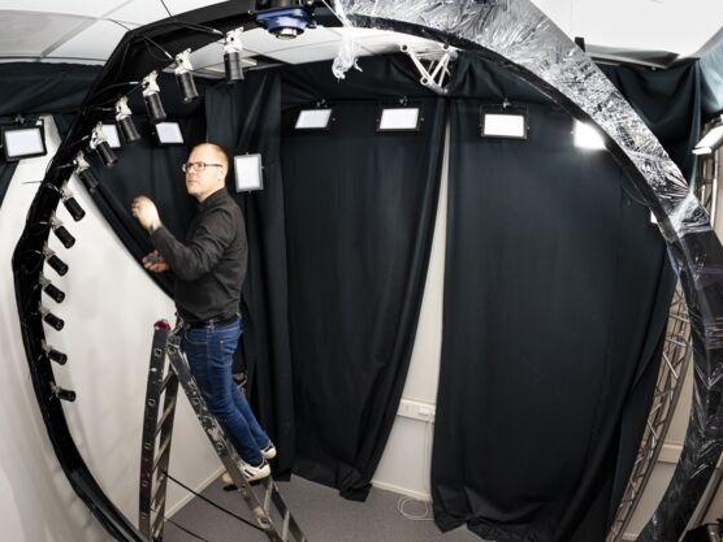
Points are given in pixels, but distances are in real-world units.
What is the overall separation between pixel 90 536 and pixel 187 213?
6.74 feet

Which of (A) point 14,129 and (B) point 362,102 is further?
(B) point 362,102

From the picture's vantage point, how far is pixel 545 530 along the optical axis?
10.8 ft

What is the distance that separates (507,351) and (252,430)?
1.71 meters

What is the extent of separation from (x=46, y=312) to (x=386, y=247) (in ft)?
6.58

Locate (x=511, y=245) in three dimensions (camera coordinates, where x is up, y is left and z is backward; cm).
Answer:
(16, -95, -317)

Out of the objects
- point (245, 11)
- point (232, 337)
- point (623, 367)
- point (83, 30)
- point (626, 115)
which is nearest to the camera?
point (245, 11)

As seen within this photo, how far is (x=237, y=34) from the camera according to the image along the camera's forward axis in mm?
1391

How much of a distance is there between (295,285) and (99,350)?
1368 millimetres

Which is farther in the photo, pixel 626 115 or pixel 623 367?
pixel 623 367

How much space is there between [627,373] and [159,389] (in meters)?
2.54

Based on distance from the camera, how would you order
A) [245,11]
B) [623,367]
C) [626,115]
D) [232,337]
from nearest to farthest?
[245,11] → [626,115] → [232,337] → [623,367]

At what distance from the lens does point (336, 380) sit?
3.72 meters

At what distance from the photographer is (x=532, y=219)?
3108 millimetres

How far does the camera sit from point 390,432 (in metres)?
3.72

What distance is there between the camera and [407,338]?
11.4 feet

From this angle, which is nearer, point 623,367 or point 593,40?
point 593,40

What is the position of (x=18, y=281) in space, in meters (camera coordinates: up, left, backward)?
(-0.05, 1.49, -2.15)

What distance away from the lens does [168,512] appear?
342 centimetres

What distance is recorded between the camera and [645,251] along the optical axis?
113 inches

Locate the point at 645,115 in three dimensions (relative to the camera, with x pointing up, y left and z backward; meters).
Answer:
(0.80, -1.46, -2.59)

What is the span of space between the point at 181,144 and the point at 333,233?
1.19 metres

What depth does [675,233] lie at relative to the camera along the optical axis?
164 centimetres
